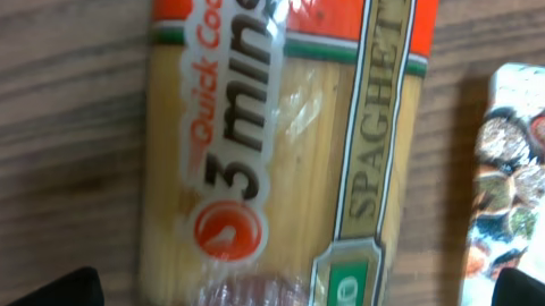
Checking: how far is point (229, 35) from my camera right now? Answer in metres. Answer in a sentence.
From where the picture was taken, point (229, 35) is about 0.089m away.

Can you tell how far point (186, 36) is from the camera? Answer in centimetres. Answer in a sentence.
Along the camera's viewing axis, point (186, 36) is 9.0cm out.

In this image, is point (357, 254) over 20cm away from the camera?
no

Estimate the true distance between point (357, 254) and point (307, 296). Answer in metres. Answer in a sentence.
Between point (357, 254) and point (307, 296), the distance is 0.019m.

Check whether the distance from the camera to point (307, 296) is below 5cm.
no

